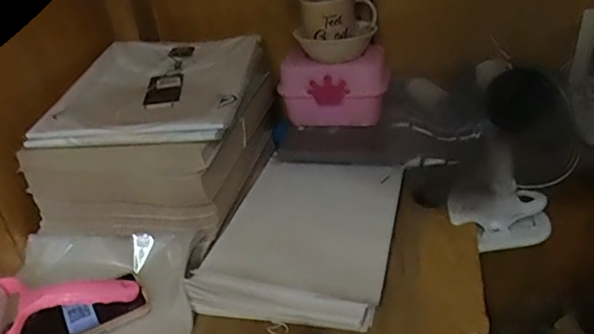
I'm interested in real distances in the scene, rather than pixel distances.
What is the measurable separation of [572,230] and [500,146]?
22.1 cm

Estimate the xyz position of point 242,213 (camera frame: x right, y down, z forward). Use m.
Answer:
(-0.078, 0.066, 0.752)

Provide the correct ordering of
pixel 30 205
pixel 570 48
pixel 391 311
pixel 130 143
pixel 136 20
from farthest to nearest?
pixel 136 20 > pixel 570 48 > pixel 30 205 > pixel 130 143 > pixel 391 311

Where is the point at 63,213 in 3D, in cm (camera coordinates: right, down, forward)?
(-32.1, 6.4, 72.8)

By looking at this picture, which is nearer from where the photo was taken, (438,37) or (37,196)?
(37,196)

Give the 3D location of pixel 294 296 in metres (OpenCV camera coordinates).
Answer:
(-0.002, 0.147, 0.604)

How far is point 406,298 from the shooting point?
618mm

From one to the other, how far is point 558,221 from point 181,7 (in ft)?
2.495

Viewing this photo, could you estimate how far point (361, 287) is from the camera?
615mm

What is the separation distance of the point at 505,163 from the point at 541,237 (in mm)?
110

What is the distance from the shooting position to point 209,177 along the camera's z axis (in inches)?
25.98

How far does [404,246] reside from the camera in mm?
693

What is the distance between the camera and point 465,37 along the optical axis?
954 mm

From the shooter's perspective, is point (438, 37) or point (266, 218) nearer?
point (266, 218)

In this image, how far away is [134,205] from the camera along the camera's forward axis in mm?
705

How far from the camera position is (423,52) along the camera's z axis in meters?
1.093

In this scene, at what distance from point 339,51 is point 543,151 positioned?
33.2cm

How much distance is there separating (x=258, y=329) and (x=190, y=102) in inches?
12.24

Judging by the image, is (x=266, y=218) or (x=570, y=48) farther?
(x=570, y=48)

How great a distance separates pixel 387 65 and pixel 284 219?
1.104ft

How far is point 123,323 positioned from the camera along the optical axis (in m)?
0.617

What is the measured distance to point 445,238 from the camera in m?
0.703

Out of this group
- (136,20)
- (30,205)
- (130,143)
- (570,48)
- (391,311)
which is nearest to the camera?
(391,311)
